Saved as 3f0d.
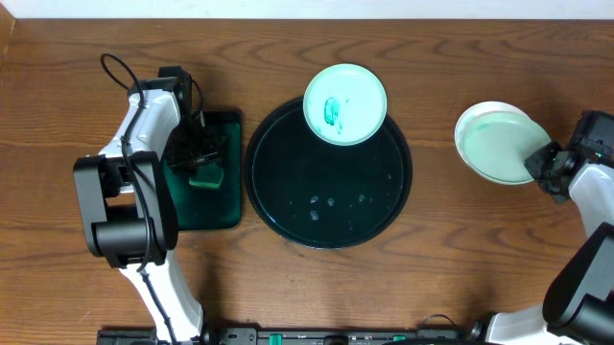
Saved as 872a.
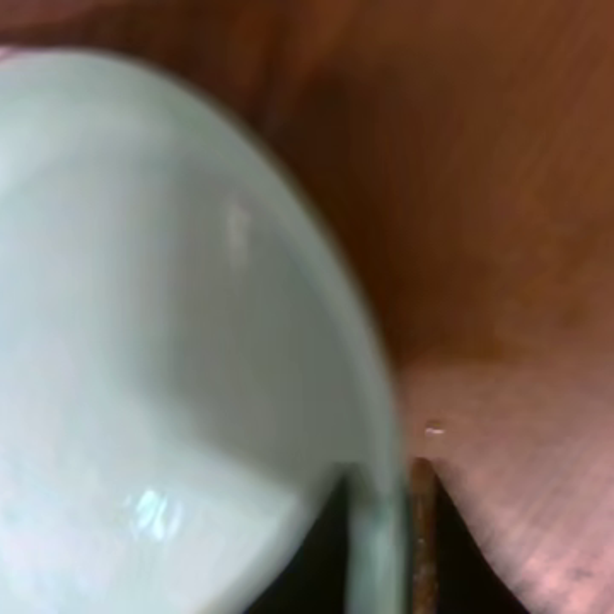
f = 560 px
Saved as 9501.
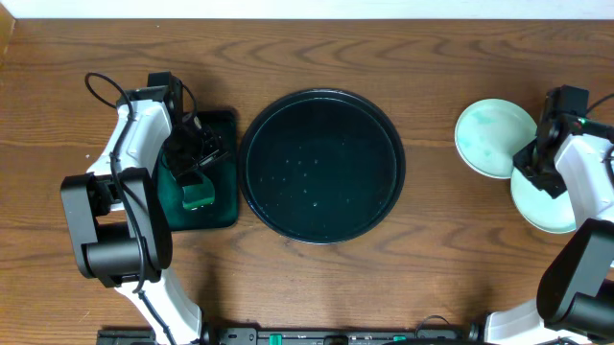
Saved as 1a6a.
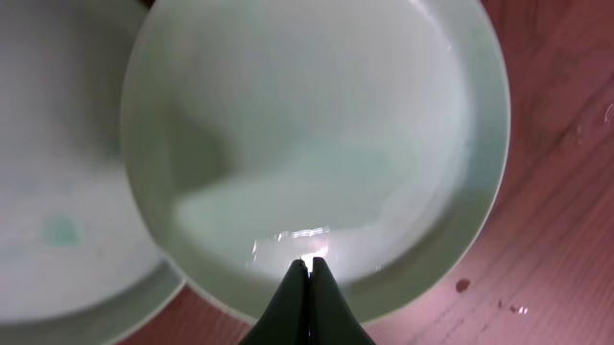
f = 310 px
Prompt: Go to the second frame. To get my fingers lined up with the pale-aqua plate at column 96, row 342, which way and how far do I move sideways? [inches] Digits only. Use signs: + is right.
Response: -3.2

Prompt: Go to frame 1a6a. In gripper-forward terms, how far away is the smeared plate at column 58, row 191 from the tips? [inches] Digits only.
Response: 2.4

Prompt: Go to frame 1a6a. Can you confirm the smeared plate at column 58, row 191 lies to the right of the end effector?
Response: No

